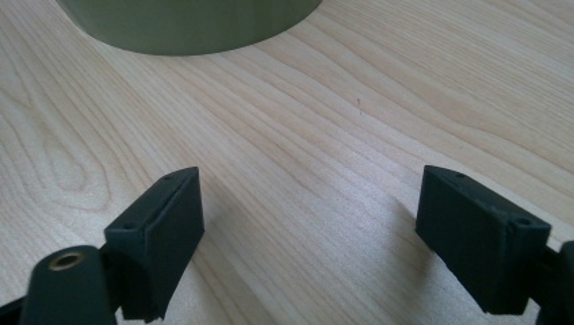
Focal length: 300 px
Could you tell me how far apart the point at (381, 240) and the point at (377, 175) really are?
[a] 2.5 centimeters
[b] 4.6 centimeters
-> [a]
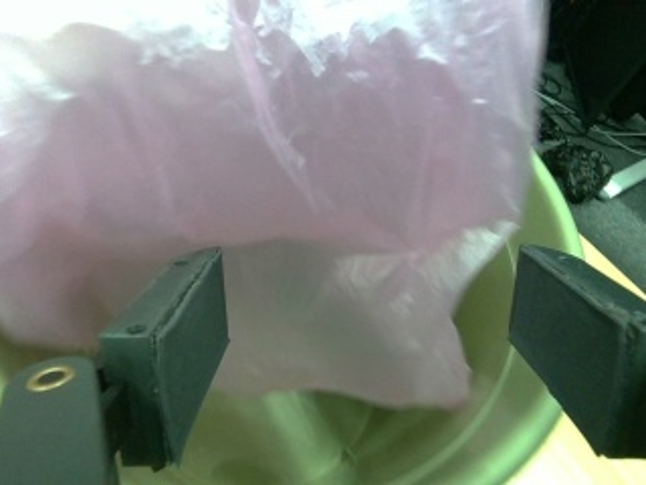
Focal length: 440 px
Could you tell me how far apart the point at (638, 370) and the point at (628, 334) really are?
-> 0.6 centimeters
